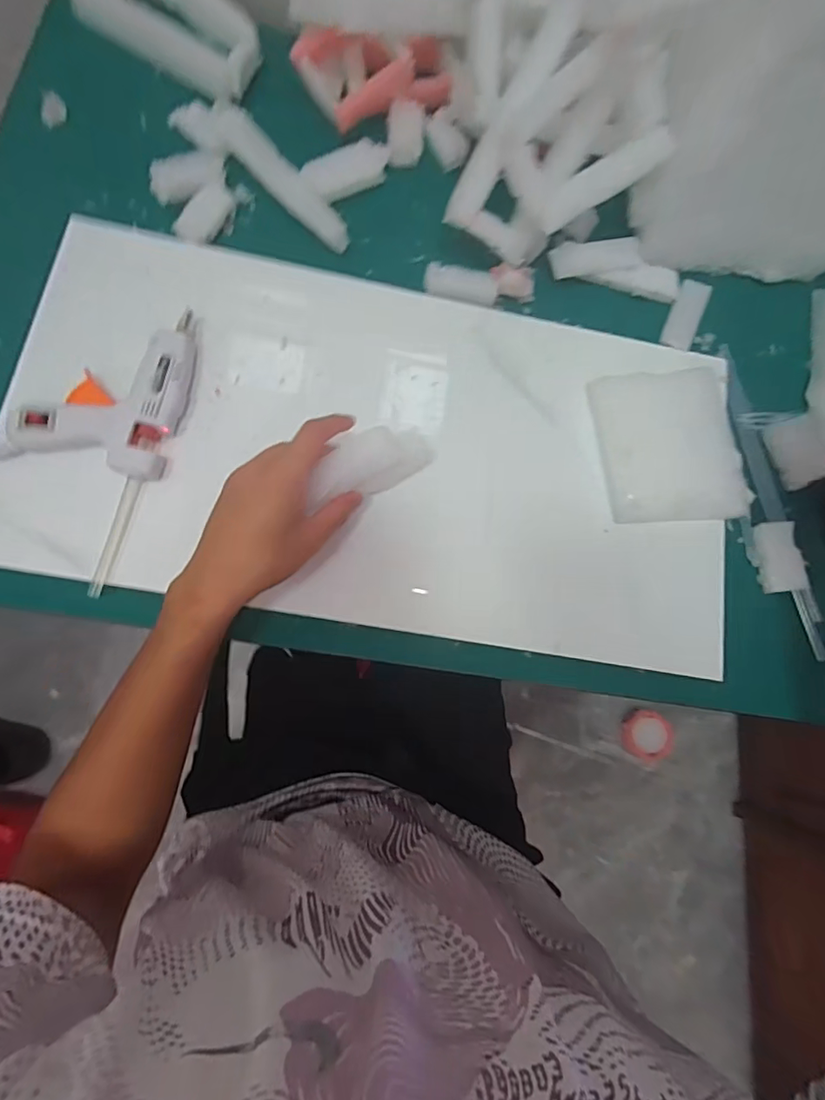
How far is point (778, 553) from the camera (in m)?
0.45
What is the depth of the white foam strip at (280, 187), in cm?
47.0
